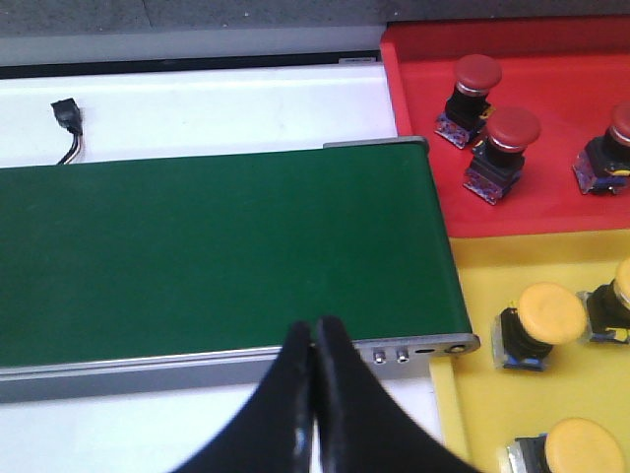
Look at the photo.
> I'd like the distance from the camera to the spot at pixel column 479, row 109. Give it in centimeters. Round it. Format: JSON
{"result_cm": 41}
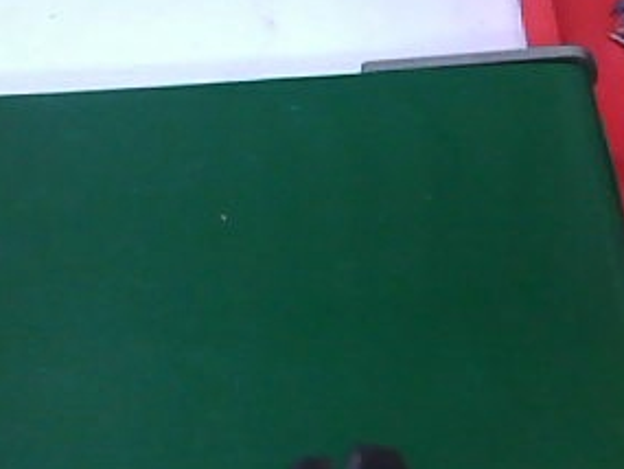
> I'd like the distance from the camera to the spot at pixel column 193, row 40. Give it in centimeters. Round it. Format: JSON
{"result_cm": 46}
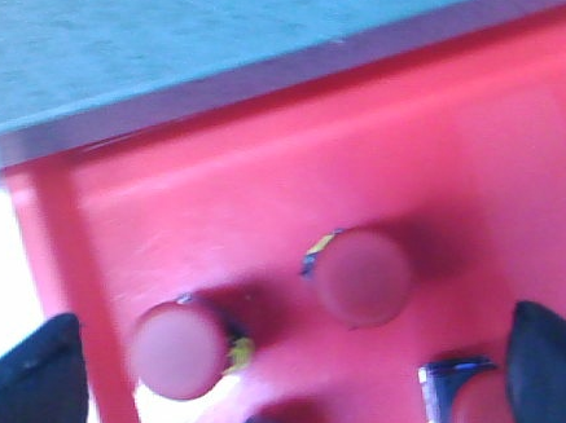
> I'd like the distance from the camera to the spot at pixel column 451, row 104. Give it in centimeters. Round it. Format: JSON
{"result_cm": 33}
